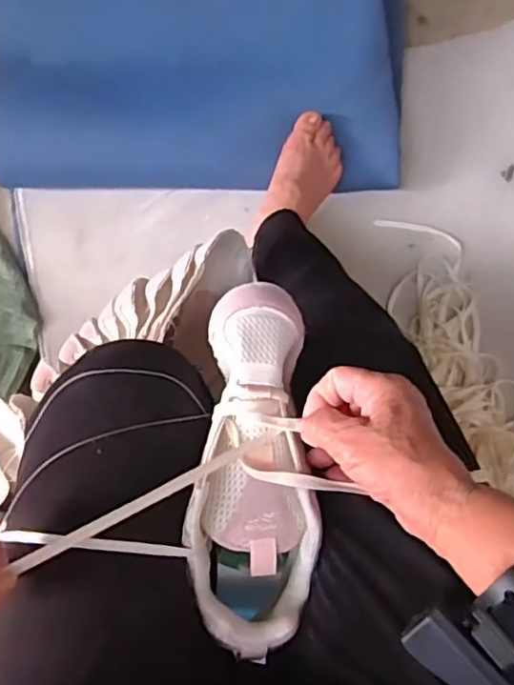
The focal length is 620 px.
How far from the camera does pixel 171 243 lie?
83.9cm

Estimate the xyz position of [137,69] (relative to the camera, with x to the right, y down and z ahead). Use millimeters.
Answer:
(-159, -365, 830)

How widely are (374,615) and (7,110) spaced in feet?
2.379

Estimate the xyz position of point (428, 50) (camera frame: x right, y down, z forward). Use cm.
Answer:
(23.8, -40.6, 86.3)

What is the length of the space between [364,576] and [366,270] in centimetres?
50.4

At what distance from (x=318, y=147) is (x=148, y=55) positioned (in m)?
0.269

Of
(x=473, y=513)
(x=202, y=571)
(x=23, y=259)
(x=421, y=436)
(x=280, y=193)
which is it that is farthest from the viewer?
(x=23, y=259)

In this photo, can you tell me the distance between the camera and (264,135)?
2.691 feet

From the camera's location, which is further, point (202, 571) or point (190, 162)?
point (190, 162)

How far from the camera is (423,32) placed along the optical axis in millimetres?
910

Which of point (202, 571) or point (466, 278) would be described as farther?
point (466, 278)

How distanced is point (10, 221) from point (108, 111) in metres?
0.196

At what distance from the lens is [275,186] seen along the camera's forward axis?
2.483 feet

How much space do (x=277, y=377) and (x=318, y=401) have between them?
32mm

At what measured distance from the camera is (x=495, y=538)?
0.292 meters

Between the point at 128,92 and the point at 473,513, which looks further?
the point at 128,92

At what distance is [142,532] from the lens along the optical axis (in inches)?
13.97

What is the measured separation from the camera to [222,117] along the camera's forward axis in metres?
0.829

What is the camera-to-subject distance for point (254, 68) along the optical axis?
0.821 m

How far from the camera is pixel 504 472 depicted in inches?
27.07

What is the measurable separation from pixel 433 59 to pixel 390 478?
2.373 ft

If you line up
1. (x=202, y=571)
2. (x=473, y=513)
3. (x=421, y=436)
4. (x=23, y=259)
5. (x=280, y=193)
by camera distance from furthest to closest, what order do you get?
(x=23, y=259)
(x=280, y=193)
(x=202, y=571)
(x=421, y=436)
(x=473, y=513)

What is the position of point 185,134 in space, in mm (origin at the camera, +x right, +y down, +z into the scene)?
(-96, -278, 833)
